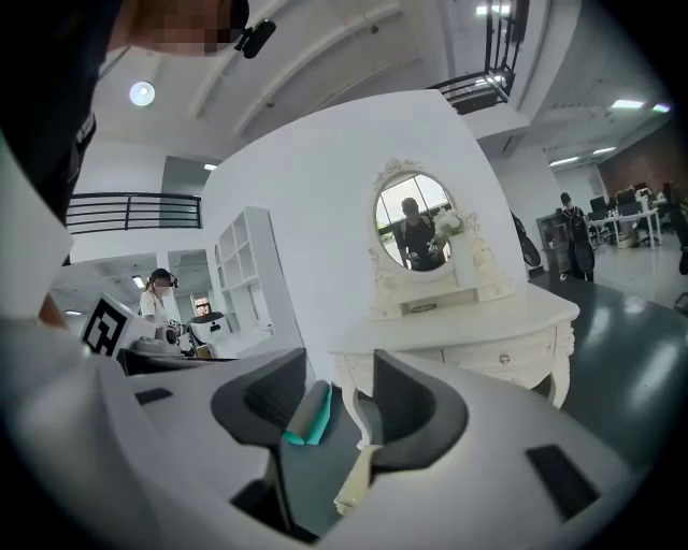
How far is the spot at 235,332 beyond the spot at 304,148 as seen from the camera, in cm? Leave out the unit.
64.7
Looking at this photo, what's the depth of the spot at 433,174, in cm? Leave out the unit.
71.3
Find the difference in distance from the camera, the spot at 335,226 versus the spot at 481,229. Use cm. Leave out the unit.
42.5
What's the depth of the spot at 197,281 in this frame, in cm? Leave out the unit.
380.8
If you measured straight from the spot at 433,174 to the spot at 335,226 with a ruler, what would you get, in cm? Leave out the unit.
66.5
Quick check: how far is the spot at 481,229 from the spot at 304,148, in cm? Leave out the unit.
136.3
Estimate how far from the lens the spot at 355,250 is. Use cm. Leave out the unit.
101.6
